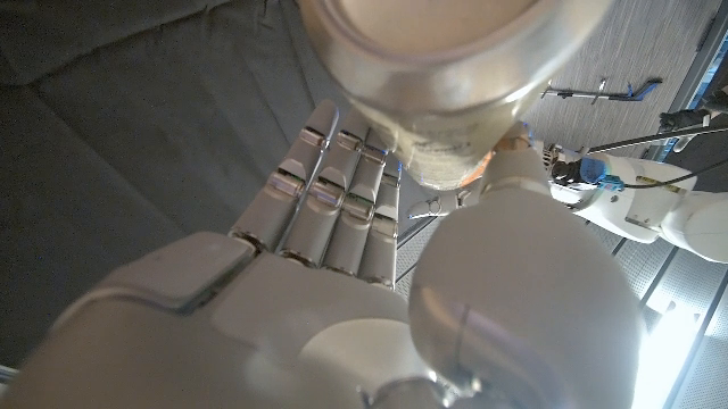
How much distance separates the camera from the spot at (622, 85)? Answer: around 1.325m
Estimate depth: the spot at (347, 203). Answer: around 0.112m
Now determine: the spot at (79, 90) or the spot at (554, 391), which is farther from the camera? Answer: the spot at (79, 90)
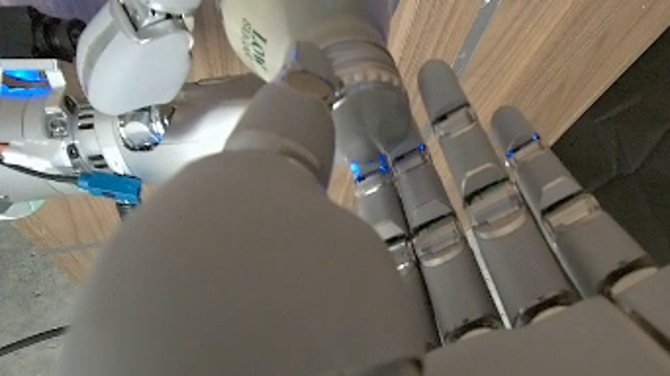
How much distance separates the camera from the spot at (635, 163)? Answer: around 0.531m
Estimate depth: the spot at (85, 126). Answer: around 0.254m
Now determine: the spot at (641, 200) or the spot at (643, 10), which is farther from the camera? Answer: the spot at (641, 200)
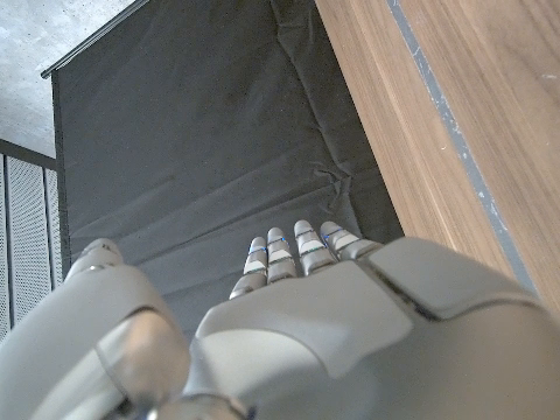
How much distance separates the camera from the spot at (246, 177)? Answer: around 0.590m
Estimate depth: the spot at (16, 121). Answer: around 1.050m
Now determine: the spot at (30, 270) or the spot at (243, 84), which is farther from the camera? Answer: the spot at (30, 270)
